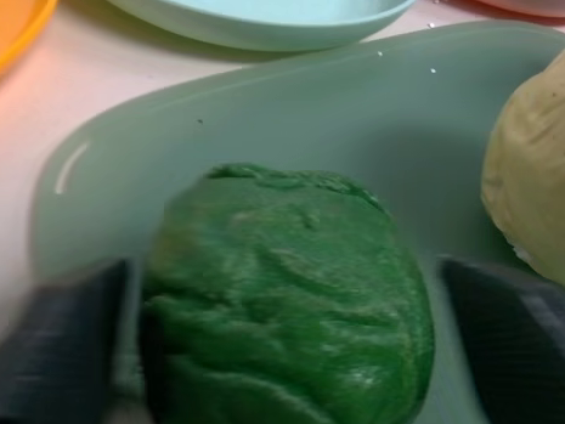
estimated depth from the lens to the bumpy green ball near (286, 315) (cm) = 7.5
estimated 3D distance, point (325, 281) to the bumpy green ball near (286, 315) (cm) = 0.9
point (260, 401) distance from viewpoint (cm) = 7.3
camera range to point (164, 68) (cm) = 18.9
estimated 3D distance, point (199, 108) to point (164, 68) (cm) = 2.9
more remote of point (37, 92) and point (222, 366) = point (37, 92)
